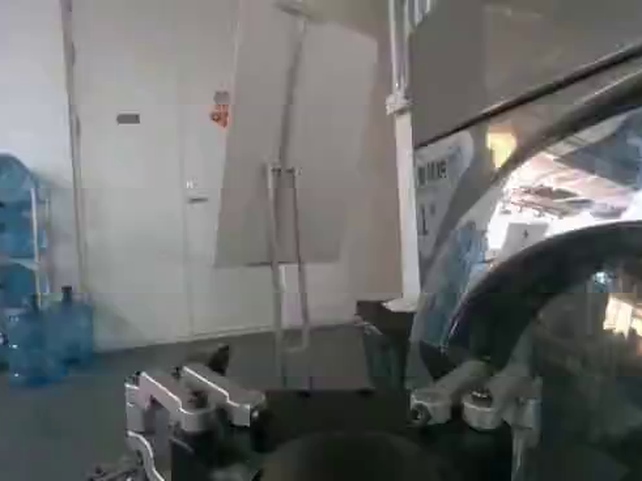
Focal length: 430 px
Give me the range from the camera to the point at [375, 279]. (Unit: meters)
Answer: 3.433 m.
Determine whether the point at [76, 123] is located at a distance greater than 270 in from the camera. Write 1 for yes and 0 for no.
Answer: 0
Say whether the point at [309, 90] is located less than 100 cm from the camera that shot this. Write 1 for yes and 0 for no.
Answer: 0
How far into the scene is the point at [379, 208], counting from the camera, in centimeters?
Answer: 343.2 cm.
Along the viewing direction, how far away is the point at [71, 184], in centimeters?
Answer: 283.6 cm.
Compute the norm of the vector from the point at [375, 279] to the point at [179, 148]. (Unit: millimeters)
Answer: 1763 mm.
